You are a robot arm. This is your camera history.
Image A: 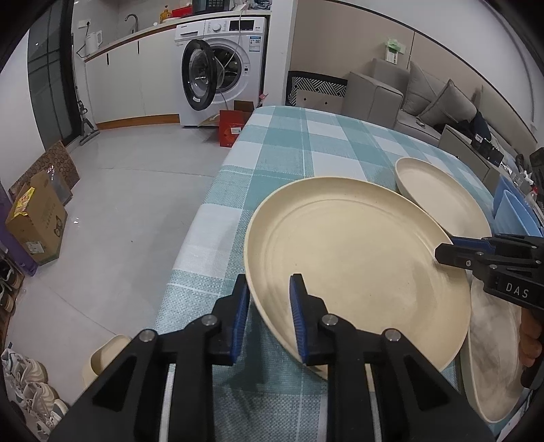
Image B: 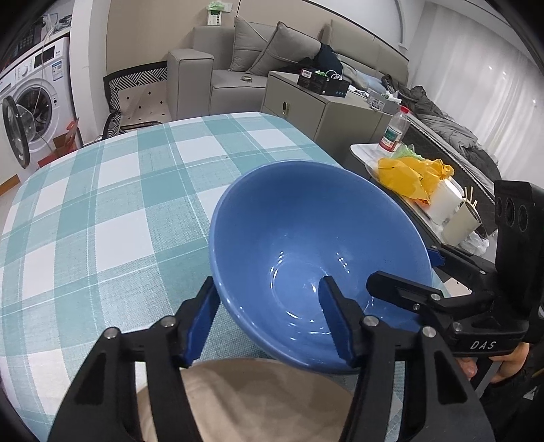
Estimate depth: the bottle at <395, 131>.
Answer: around 61.2 cm
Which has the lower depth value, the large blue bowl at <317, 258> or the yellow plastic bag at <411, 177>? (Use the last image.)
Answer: the large blue bowl
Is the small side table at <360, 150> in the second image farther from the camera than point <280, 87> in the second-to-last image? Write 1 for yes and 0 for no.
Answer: 0
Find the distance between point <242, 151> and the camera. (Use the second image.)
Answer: around 35.2 cm
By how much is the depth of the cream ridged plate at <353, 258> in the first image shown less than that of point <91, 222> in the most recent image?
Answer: 3.6 cm
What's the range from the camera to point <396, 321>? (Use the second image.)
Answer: around 12.1 cm
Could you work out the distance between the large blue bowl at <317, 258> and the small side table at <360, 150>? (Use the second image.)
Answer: around 64.4 cm
